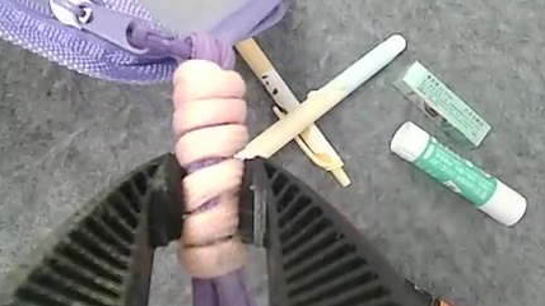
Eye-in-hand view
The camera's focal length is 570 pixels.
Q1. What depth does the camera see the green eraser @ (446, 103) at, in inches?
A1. 13.3

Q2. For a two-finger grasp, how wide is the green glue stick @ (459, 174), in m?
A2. 0.019

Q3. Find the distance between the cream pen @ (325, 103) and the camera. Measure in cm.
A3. 32.3

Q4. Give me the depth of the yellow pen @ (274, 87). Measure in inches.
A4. 12.9

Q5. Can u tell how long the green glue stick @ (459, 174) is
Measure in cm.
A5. 8.4

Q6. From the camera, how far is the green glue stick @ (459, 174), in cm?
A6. 32.2

